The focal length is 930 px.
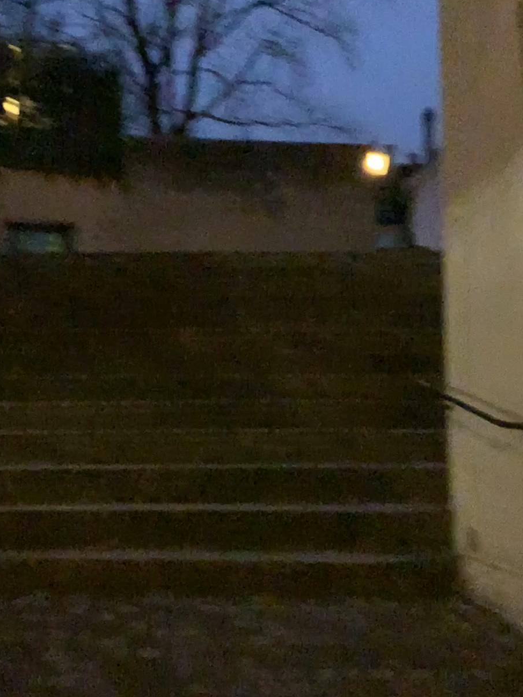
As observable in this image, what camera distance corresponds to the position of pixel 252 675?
288cm

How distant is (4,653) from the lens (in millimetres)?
2999

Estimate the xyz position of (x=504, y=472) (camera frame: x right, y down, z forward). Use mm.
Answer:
(863, 439, 3359)

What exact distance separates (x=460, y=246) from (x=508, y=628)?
4.74 ft

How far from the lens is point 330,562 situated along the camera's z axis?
4006 mm

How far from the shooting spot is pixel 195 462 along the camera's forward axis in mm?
4894

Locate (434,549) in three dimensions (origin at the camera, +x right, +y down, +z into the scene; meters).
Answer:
(0.76, 0.89, 4.16)

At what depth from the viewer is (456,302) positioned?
12.4 feet

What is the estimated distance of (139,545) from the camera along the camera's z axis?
4.10m

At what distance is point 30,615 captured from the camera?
3.36 m

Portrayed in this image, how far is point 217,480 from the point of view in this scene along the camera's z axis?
4721 millimetres

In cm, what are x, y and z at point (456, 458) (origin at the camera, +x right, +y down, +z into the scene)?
(79, 45, 383)

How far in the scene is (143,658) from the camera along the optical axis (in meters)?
2.99

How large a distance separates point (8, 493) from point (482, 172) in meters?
2.68
